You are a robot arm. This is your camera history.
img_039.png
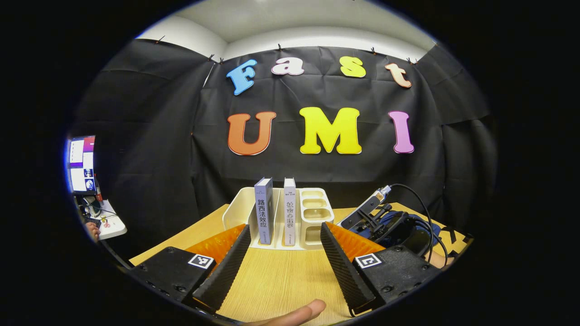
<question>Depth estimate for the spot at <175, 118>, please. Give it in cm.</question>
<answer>64.3 cm.</answer>
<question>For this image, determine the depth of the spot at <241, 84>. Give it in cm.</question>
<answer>About 78.6 cm.</answer>
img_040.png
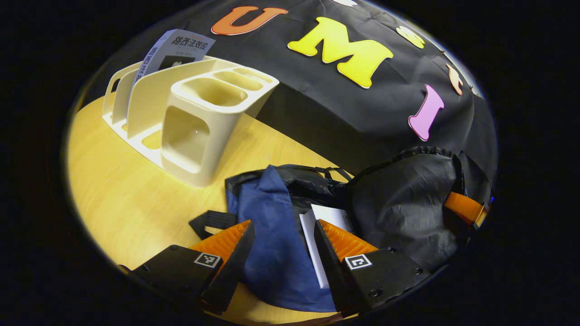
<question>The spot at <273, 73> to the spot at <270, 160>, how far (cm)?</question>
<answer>Just about 33.6 cm.</answer>
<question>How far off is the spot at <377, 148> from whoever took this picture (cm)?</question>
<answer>Maybe 51.1 cm.</answer>
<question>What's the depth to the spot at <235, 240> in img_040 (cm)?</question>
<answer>Around 9.3 cm.</answer>
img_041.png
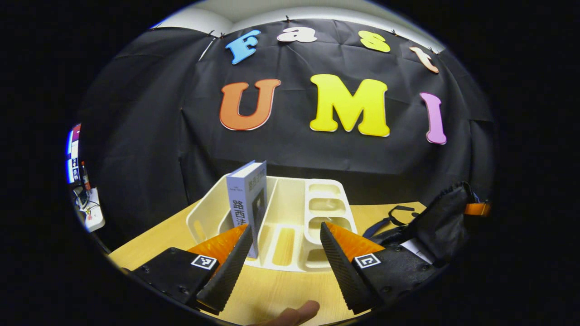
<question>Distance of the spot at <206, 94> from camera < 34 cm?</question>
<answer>nope</answer>
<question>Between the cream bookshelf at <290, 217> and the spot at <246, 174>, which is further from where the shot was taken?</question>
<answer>It would be the cream bookshelf at <290, 217>.</answer>
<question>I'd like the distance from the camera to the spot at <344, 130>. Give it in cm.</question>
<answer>About 52.5 cm from the camera.</answer>
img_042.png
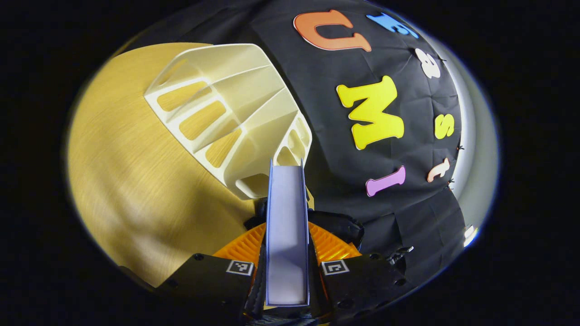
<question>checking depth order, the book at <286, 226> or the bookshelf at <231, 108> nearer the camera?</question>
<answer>The book, it seems.</answer>
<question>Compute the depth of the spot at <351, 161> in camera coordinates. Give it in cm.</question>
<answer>69.3 cm from the camera.</answer>
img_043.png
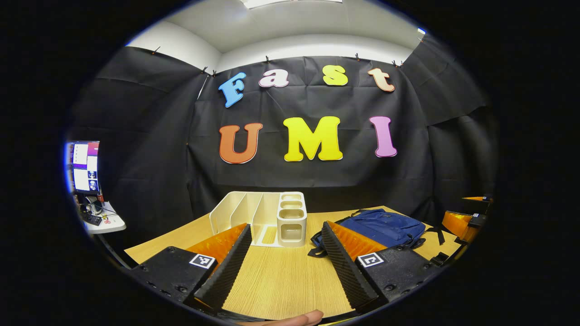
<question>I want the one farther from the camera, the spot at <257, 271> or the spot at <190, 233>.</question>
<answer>Looks like the spot at <190, 233>.</answer>
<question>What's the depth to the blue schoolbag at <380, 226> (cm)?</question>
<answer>Estimated at 37.6 cm.</answer>
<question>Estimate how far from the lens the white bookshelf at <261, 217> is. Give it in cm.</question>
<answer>54.9 cm.</answer>
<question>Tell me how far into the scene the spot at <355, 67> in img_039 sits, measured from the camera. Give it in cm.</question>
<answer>About 68.2 cm from the camera.</answer>
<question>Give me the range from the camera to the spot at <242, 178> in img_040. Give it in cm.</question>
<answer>I'd estimate 23.4 cm.</answer>
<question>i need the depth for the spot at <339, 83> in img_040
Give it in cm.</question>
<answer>Somewhere near 39.9 cm.</answer>
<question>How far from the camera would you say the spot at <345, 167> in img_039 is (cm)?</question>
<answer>Its depth is about 71.9 cm.</answer>
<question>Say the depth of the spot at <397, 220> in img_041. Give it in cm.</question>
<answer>Estimated at 40.1 cm.</answer>
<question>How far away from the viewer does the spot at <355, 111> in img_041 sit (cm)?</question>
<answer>Roughly 50.0 cm from the viewpoint.</answer>
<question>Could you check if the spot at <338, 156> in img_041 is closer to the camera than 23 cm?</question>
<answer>nope</answer>
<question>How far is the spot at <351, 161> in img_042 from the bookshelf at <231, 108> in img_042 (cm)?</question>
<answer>That's roughly 61.3 cm.</answer>
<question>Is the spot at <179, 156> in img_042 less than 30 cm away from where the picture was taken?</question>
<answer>yep</answer>
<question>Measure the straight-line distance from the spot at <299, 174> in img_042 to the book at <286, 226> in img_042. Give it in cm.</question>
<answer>The distance is about 6.2 cm.</answer>
